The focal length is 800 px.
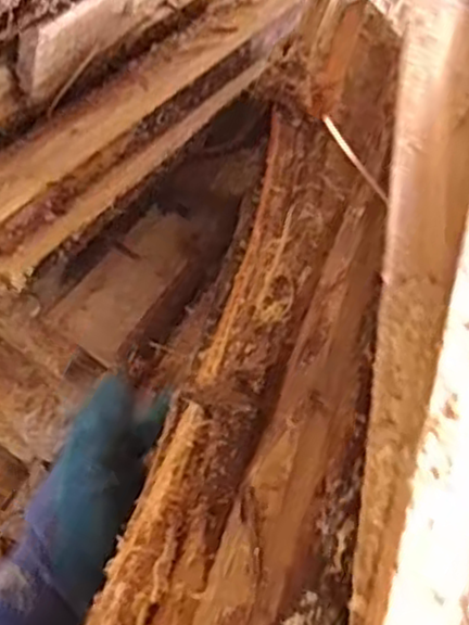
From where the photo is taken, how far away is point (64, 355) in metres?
0.520

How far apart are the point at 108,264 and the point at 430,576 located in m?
0.331

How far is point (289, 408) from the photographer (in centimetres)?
35.9

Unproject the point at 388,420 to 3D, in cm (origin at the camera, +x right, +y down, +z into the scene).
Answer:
(6.6, 4.7, 34.2)

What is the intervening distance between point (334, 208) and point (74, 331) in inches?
7.09

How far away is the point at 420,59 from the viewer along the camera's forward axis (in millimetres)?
489

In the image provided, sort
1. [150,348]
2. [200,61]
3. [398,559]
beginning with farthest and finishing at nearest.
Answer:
[200,61] > [150,348] > [398,559]

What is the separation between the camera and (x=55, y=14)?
1.713 ft

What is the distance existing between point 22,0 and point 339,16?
20.8 centimetres

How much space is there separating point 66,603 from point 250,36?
0.434 m

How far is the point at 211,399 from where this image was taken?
384 mm

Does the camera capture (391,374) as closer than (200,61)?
Yes

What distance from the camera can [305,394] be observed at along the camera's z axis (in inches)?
14.23

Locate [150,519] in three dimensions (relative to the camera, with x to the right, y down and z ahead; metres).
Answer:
(-0.038, 0.092, 0.349)

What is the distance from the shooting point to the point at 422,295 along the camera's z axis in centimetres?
38.9

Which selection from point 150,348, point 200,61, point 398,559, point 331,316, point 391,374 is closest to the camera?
point 398,559

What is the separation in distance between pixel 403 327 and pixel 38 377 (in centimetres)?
32.4

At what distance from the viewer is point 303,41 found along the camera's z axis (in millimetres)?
547

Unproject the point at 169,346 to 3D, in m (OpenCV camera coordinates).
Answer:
(-0.042, 0.023, 0.522)

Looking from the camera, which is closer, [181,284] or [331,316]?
[331,316]

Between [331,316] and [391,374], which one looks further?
[331,316]

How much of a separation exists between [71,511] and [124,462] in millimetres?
50

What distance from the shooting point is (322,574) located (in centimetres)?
31.0
